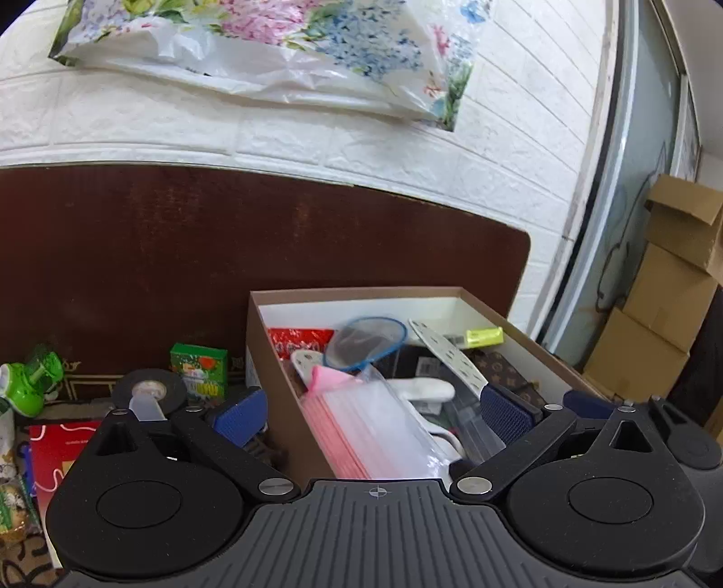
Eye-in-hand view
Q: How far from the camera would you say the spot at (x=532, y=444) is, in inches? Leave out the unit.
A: 3.0
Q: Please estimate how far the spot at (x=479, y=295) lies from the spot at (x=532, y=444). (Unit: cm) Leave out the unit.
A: 47.4
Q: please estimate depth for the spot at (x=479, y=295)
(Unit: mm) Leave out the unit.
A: 528
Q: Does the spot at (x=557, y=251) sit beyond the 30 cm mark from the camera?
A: Yes.
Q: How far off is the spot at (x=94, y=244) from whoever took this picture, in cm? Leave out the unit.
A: 23.0
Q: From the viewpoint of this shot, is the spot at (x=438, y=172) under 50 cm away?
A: Yes.
